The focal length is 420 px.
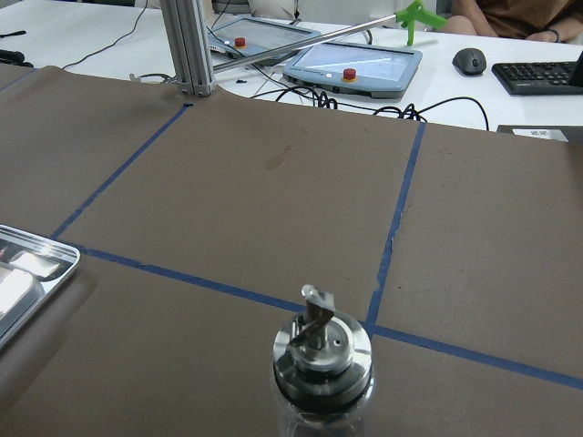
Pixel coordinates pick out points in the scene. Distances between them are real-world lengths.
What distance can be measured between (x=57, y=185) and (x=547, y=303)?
0.630 meters

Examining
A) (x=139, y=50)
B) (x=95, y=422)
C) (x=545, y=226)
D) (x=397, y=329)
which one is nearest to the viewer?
(x=95, y=422)

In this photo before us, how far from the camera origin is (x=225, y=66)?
3.351 feet

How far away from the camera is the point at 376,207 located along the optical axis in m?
0.539

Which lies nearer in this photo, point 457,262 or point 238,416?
point 238,416

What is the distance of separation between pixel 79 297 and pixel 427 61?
987 millimetres

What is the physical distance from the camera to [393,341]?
400mm

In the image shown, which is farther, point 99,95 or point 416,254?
point 99,95

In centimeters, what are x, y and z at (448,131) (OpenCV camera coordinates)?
(24.4, -13.4, 66.0)

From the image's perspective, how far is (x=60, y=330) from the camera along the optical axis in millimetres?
421

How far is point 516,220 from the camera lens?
51.2 centimetres

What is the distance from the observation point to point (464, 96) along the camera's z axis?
0.932m

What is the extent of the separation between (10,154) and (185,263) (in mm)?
398

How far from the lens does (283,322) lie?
420 mm

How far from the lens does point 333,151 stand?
0.631 meters

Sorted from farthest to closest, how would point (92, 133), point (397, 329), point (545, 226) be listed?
point (92, 133)
point (545, 226)
point (397, 329)

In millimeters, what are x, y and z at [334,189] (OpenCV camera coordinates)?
(57, -37, 567)

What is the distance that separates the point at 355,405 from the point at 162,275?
1.026 ft

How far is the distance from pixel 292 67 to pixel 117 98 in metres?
0.429

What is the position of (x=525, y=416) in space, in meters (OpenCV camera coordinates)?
(0.192, 0.165, 0.347)

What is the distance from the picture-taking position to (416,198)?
548 millimetres

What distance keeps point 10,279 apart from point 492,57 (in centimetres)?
114.8

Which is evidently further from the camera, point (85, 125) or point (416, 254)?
point (85, 125)
